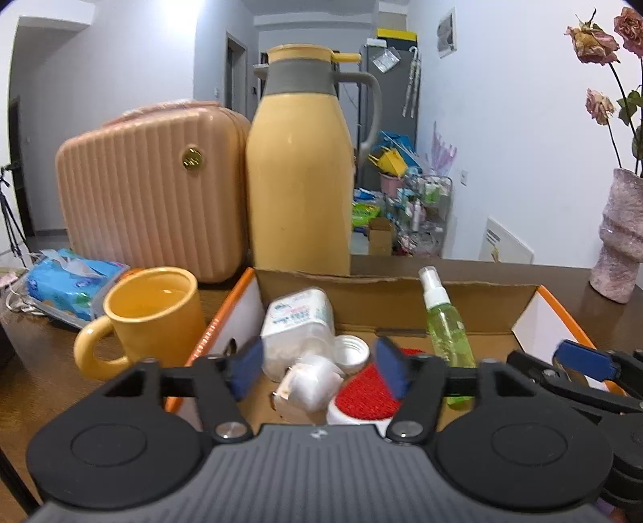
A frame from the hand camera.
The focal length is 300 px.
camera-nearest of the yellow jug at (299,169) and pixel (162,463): Pixel (162,463)
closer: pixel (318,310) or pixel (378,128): Pixel (318,310)
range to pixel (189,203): 33 cm
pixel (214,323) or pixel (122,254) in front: Pixel (214,323)
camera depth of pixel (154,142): 30 cm
